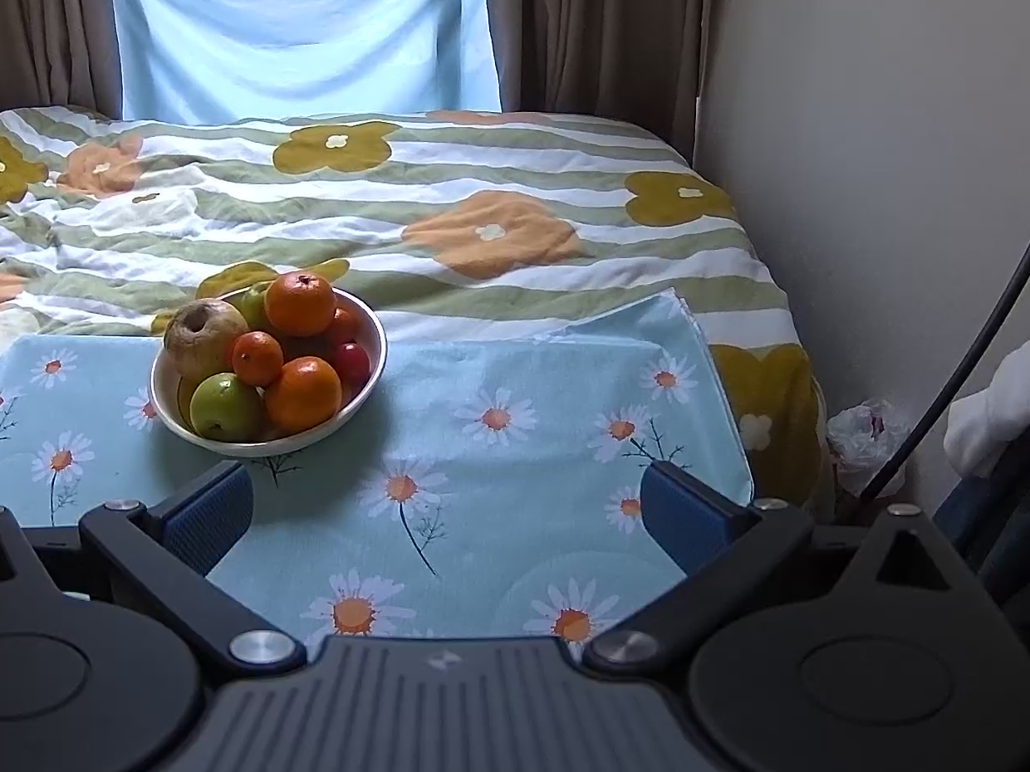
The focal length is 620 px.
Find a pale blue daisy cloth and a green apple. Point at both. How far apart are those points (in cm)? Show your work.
Pale blue daisy cloth: pixel (478, 501), depth ≈ 42.0 cm
Green apple: pixel (224, 404), depth ≈ 42.5 cm
Difference across the image ≈ 19.3 cm
Depth difference = 42.5 - 42.0 = 0.5 cm
Straight-line distance = √(difference across the image² + depth difference²) = √(19.3² + 0.5²) = 19.3 cm
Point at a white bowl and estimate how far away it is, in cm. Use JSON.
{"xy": [164, 378], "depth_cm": 48.1}
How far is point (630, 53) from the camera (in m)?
1.467
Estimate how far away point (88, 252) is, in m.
1.043
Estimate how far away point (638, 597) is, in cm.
35.3
